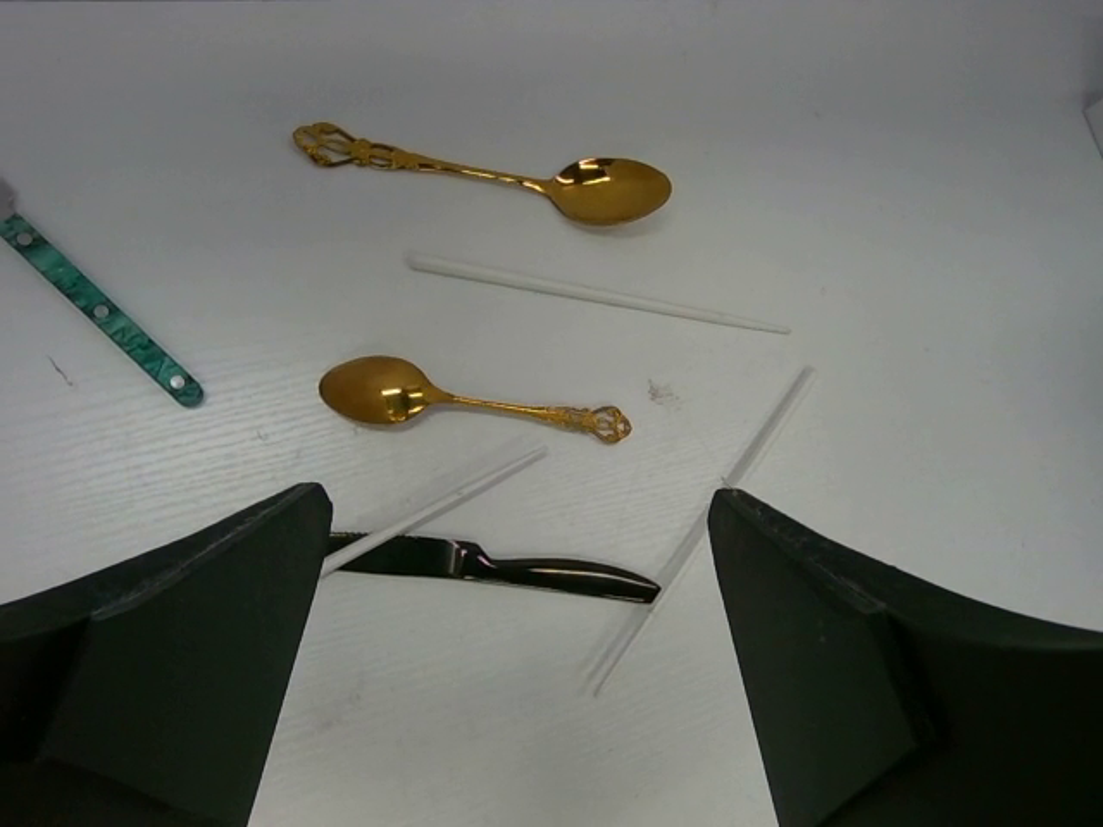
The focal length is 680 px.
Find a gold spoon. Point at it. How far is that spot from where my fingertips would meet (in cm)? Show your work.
Where the fingertips would meet: at (519, 501), depth ≈ 14.9 cm
Gold spoon: at (595, 190), depth ≈ 37.5 cm
Ahead = object depth − fingertip depth = 37.5 − 14.9 = 22.6 cm
Right of the fingertips ≈ 3.4 cm
Down from the fingertips ≈ -14.7 cm
Straight-line distance = √(ahead² + right² + down²) = √(22.6² + 3.4² + (-14.7)²) = 27.2 cm
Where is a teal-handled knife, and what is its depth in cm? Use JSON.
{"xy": [28, 242], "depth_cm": 30.2}
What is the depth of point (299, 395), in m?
0.327
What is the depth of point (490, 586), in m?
0.336
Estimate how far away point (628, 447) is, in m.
0.372
